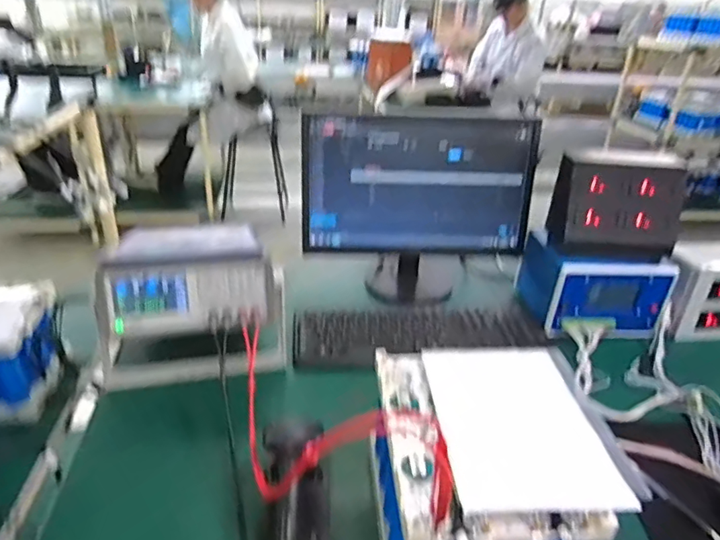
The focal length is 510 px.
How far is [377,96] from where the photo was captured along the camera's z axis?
2.834m

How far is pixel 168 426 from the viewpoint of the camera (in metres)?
0.708

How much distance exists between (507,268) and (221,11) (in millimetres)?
2110

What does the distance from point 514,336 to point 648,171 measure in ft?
1.133

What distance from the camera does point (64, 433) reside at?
872mm

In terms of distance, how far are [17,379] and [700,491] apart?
1.013 meters

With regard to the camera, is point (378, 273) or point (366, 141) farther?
point (378, 273)

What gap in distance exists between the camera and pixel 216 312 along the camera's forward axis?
2.385 feet

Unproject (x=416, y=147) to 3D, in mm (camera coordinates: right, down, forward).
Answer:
(102, -223, 928)

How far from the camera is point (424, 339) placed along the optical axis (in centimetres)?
85.9

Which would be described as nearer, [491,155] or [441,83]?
[491,155]

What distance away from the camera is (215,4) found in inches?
99.14

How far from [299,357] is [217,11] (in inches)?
91.62

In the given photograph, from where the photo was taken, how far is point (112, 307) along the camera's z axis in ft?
2.256

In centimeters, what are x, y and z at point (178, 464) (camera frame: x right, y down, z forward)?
(-23.7, 25.5, 67.0)

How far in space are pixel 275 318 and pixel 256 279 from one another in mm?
88

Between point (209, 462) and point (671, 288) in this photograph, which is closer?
point (209, 462)

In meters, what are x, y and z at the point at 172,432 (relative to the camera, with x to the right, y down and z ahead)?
(-0.257, 0.222, 0.701)

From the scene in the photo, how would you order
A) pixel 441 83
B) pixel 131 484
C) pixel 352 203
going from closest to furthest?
pixel 131 484, pixel 352 203, pixel 441 83

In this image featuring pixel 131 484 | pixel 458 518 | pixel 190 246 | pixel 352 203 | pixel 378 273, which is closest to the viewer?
pixel 458 518

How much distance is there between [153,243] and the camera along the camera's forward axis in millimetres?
859

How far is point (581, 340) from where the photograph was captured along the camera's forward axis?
2.902 feet

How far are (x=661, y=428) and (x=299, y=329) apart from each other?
1.875ft
